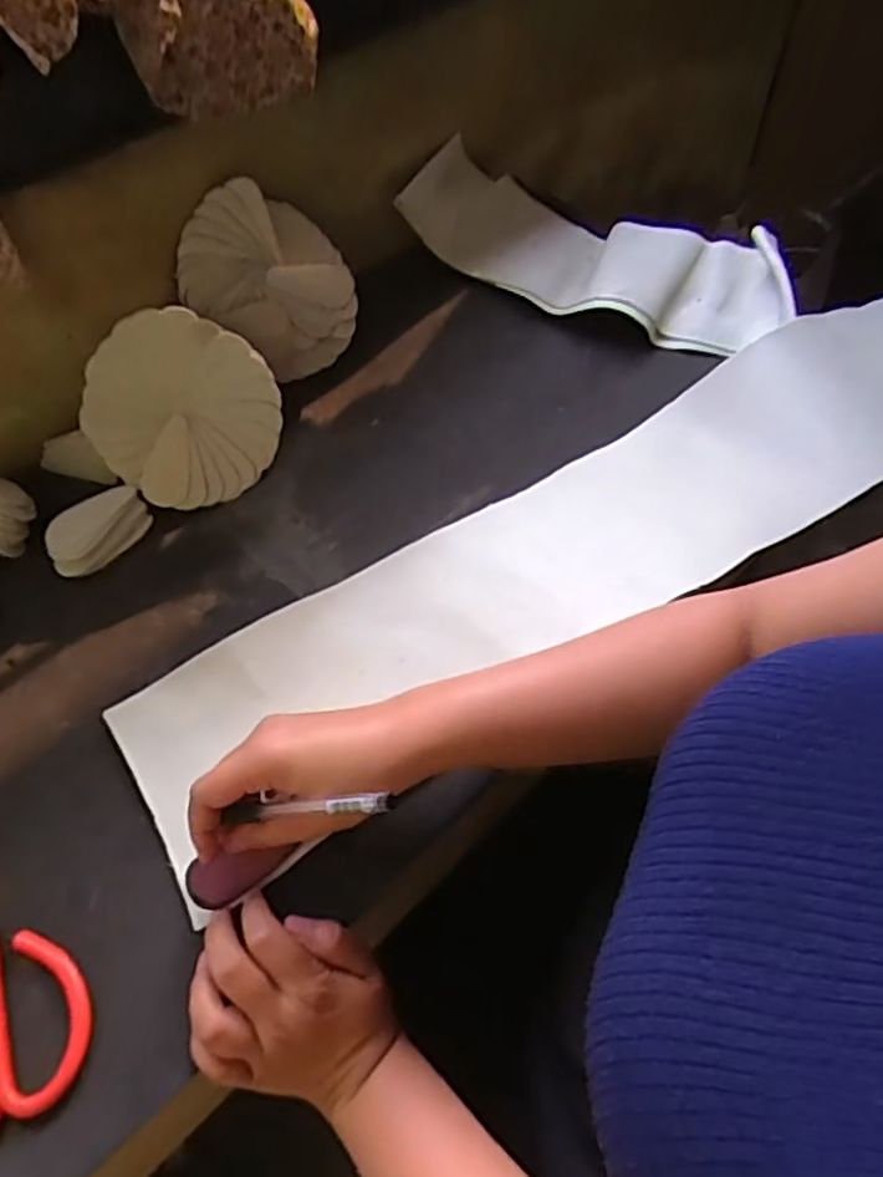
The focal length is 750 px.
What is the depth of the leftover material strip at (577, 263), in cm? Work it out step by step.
Edge pixels: (397, 195), (795, 311)
Real size: about 38.6 cm
Apparent size = sqrt((795 - 397)^2 + (311 - 195)^2) = 415 px
Depth = focal length * real size / apparent size = 750 * 38.6 / 415 = 69.8 cm
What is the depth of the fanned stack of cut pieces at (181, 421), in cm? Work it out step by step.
Edge pixels: (182, 306), (182, 512)
Real size: about 14.8 cm
Apparent size = 512 - 306 = 206 px
Depth = focal length * real size / apparent size = 750 * 14.8 / 206 = 53.9 cm
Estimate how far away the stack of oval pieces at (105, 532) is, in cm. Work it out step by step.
Edge pixels: (50, 558), (147, 506)
Real size: about 8.1 cm
Apparent size = sqrt((147 - 50)^2 + (558 - 506)^2) = 110 px
Depth = focal length * real size / apparent size = 750 * 8.1 / 110 = 55.2 cm
